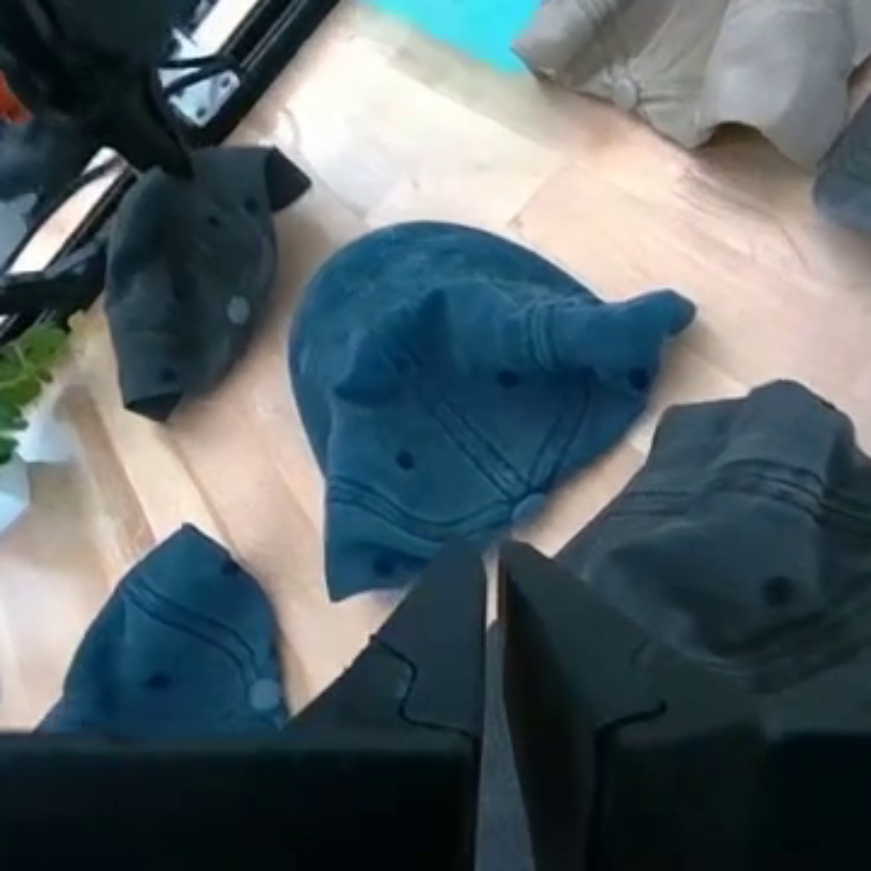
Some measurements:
- In this photo, is the grey hat near (192,233) on the left or the right side of the gripper?
= left
- To get to the blue hat near (473,371), does the grey hat near (192,233) need to travel up or down in the frame?
= down
- In this wrist-camera shot, is the grey hat near (192,233) to the right or the left of the blue hat near (473,371)?
= left
- Please determine whether the cap near (719,64) is within 68 cm of the gripper's fingertips in straight-line distance.
= yes
- Using the grey hat near (192,233) as the baseline, is the cap near (719,64) closer to the camera or farther from it?
= closer
